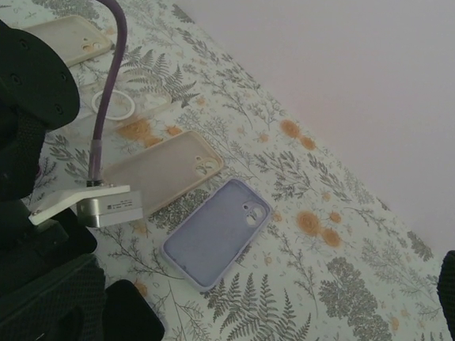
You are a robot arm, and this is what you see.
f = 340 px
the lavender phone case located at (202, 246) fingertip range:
0.326 metres
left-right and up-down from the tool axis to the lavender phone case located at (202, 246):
left 0.086 metres and down 0.200 metres
